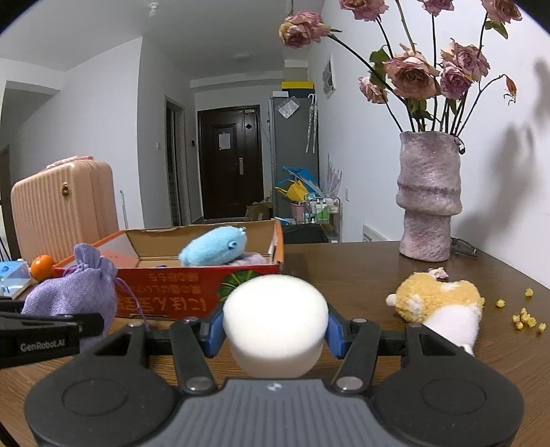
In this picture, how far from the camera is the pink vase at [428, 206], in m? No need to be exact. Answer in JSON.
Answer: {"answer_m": 0.4}
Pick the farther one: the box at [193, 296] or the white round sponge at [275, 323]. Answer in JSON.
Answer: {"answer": "box"}
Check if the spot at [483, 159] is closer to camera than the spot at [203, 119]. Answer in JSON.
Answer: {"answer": true}
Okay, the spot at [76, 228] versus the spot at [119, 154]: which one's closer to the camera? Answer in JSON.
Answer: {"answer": "spot at [76, 228]"}
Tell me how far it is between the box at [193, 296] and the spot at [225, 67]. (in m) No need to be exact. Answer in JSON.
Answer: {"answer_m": 4.4}
